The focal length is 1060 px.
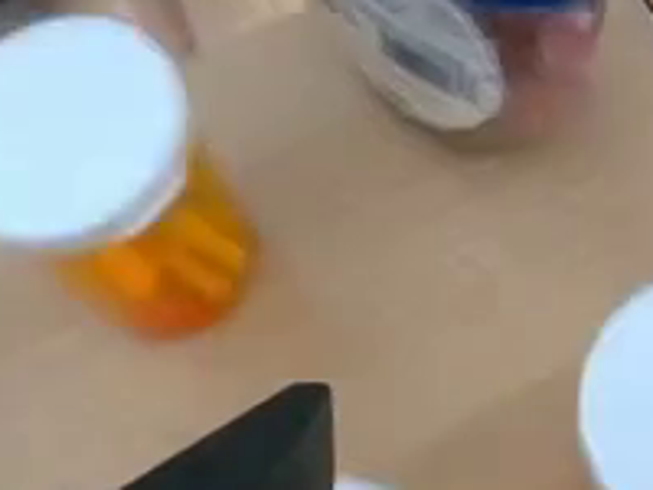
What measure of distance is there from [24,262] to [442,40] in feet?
0.392

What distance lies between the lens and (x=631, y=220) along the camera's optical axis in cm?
24.3

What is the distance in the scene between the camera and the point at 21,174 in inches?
7.70

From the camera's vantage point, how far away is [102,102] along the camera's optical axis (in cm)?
19.8

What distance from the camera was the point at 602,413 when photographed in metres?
0.161

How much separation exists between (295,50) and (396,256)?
0.212ft

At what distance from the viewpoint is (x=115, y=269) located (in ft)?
0.717

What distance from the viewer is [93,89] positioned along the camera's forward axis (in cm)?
20.0

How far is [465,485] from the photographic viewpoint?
225 millimetres

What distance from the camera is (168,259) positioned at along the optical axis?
223 millimetres

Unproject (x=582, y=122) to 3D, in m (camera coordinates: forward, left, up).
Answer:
(0.254, -0.064, 0.030)

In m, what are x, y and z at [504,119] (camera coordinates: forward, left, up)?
(0.228, -0.039, 0.027)

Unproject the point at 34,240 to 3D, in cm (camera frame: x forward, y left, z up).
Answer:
(19.1, 4.9, 0.1)

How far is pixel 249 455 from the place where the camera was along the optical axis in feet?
0.288
